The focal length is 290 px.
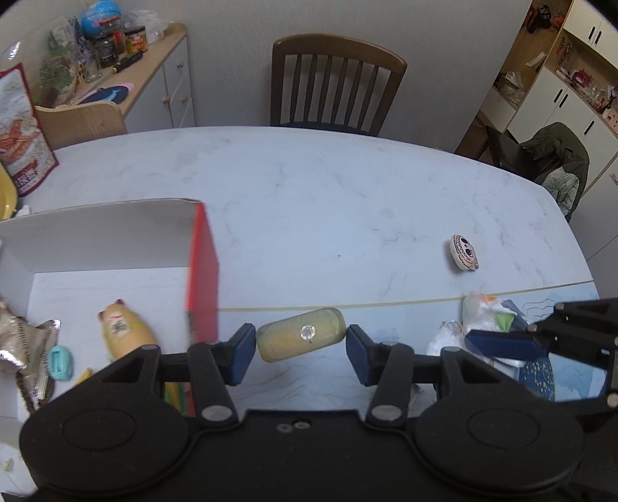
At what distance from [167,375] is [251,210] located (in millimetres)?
293

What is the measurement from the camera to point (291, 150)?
16.82 inches

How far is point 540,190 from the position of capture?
1.731ft

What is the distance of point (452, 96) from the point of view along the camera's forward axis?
39.75 inches

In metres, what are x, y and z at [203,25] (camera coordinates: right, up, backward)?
(-0.338, 0.803, -0.678)

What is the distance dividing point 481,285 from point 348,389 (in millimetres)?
246

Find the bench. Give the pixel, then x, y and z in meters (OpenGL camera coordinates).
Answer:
(328, 200), at (0.033, 0.086, -0.386)

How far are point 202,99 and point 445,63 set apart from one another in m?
1.00

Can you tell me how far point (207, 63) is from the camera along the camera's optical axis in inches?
32.29

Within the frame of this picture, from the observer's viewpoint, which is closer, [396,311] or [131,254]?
[131,254]

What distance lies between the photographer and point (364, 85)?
2.942 feet

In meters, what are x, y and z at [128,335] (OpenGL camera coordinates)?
(-0.155, -0.063, -0.215)

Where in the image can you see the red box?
(204, 270)

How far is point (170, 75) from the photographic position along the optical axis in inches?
24.96

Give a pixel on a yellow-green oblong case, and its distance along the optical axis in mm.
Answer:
(301,334), 144 mm

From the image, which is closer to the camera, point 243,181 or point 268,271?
point 268,271

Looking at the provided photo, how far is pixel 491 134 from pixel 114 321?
5.948ft

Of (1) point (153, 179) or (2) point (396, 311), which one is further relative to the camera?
(1) point (153, 179)

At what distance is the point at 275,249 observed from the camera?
0.34 metres

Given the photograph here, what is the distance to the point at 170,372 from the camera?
0.09m
